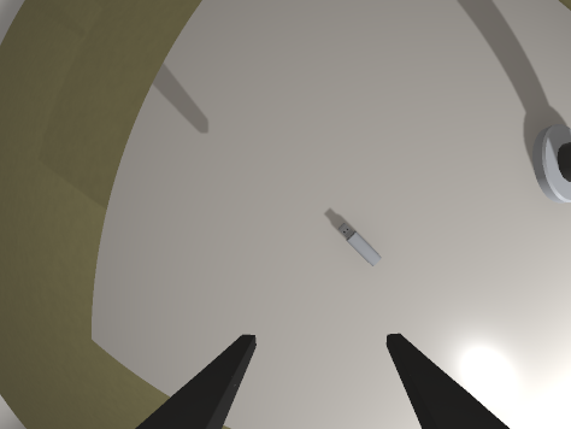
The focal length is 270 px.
As viewed from the wrist camera, by how much is the plug above or below the gripper's line?
=> Up 41 mm
Relative to the gripper's current aim, how far over and up or down is pixel x=558, y=231?
=> Right 277 mm, up 48 mm
how far is pixel x=189, y=82 away from the gripper tips
=> 279 mm
How much lateral travel brings the tool tip in line with the plug?
=> Right 34 mm
In the direction the gripper is pointing, how far off is the plug?
=> 91 mm
Give the distance from the end effector fingertips to pixel x=360, y=35.
=> 277 mm
how far ahead of the gripper tips is pixel x=558, y=231 along its axis
=> 92 mm
